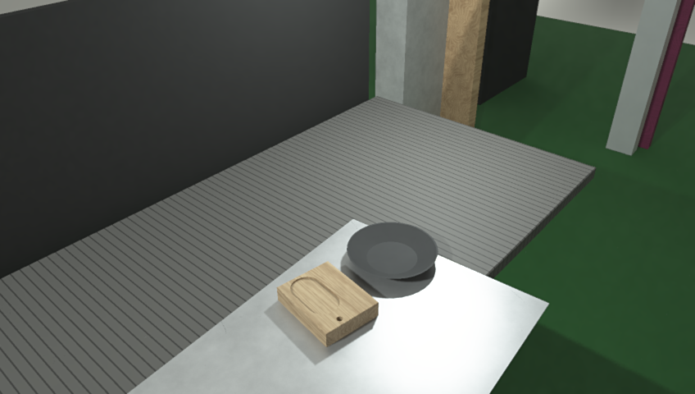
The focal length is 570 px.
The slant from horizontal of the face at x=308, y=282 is 2°.
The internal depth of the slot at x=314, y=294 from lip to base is 0.4 cm.
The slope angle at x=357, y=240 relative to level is 34°.
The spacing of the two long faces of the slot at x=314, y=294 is 5.1 cm.
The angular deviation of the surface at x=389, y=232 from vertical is 57°.
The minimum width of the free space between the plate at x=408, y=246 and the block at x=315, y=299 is 3.0 cm.
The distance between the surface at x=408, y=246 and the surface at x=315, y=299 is 22.3 cm.
